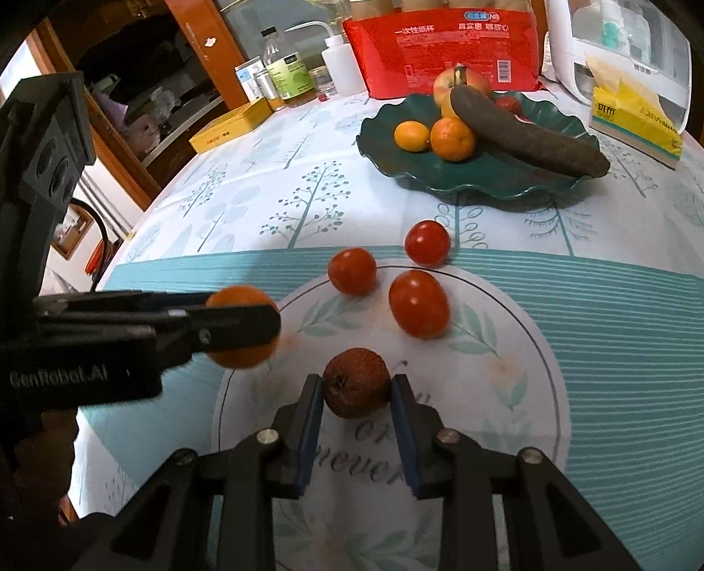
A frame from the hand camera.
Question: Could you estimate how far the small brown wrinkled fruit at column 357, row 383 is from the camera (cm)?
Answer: 11 cm

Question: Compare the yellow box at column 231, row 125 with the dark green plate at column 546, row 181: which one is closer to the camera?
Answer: The dark green plate

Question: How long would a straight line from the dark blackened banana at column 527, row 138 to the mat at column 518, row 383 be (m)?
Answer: 0.17 m

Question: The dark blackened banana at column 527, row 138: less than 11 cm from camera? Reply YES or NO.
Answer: NO

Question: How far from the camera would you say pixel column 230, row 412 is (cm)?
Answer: 16 cm

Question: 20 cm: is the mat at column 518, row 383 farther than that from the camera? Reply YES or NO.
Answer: NO

